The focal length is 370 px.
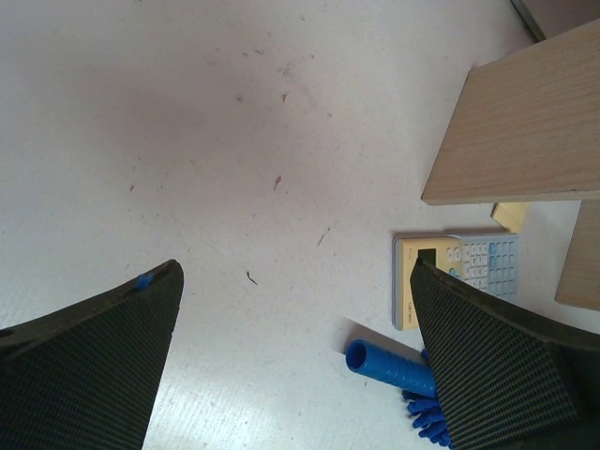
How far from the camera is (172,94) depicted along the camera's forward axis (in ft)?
0.763

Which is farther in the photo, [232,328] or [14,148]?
[232,328]

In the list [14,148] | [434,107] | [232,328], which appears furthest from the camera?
[434,107]

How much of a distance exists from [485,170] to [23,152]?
310 mm

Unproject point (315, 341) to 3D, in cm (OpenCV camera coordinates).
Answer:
(1.2, 9.0, 28.4)

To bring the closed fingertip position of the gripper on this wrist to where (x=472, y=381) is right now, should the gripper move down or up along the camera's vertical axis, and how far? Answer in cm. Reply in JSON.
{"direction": "down", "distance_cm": 2.4}

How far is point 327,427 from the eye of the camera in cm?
29.0

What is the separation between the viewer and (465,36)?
361 millimetres

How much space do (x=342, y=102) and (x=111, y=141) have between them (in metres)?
0.171

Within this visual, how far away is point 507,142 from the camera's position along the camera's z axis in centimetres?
28.4

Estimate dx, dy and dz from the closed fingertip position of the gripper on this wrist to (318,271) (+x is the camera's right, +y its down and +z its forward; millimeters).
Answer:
(16, 18, 135)

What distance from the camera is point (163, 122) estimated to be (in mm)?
230

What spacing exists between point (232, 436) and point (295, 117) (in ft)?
0.760

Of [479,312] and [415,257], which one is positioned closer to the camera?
[479,312]

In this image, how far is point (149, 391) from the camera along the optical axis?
0.384ft

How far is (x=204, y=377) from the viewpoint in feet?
0.801

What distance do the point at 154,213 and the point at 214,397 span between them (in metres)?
0.129

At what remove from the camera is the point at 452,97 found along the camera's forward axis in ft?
1.156

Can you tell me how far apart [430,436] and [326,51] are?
0.339m

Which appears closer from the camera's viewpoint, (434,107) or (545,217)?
(434,107)

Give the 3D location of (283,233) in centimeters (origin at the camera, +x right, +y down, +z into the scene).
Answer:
(-1.2, 0.7, 27.0)

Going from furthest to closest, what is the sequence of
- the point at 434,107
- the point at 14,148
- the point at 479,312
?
the point at 434,107, the point at 14,148, the point at 479,312

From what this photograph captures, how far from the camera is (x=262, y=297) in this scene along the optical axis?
0.263 meters

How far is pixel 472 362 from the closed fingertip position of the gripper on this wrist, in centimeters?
7.3

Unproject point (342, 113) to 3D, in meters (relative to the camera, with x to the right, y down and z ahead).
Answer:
(0.034, -0.088, 0.293)

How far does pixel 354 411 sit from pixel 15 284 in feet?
0.840

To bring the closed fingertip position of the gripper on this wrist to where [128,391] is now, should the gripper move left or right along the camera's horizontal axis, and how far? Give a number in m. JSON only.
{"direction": "left", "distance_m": 0.047}
